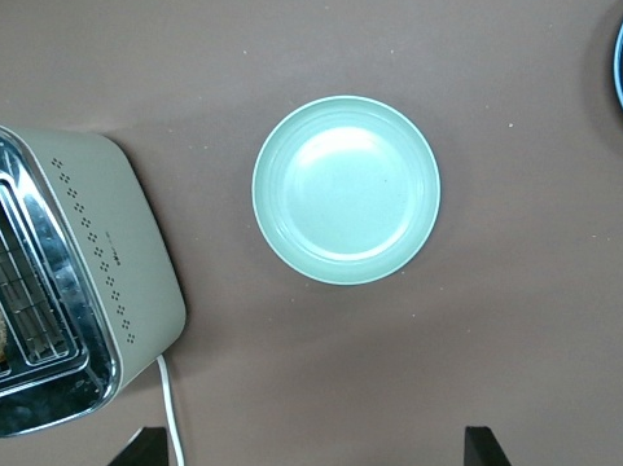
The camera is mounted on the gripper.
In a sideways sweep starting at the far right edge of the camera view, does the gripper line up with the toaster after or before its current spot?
after
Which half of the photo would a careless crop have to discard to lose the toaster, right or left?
left
